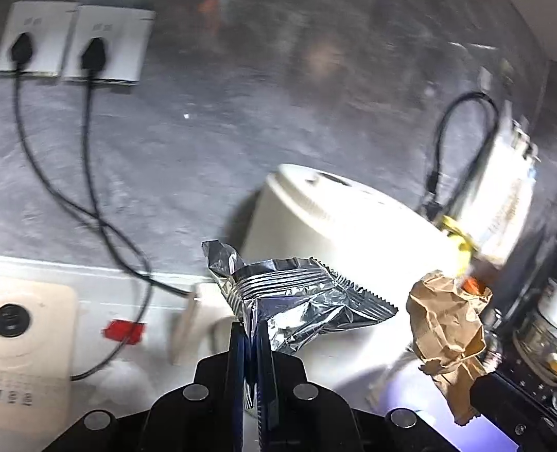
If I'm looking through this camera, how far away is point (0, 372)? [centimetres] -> Approximately 20.3 centimetres
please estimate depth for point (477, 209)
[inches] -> Approximately 21.0 inches
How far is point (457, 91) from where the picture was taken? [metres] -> Approximately 0.471 metres
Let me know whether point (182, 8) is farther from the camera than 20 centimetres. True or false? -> True
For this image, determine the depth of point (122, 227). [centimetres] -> Approximately 37.6 centimetres
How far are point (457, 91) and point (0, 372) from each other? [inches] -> Approximately 30.4 inches
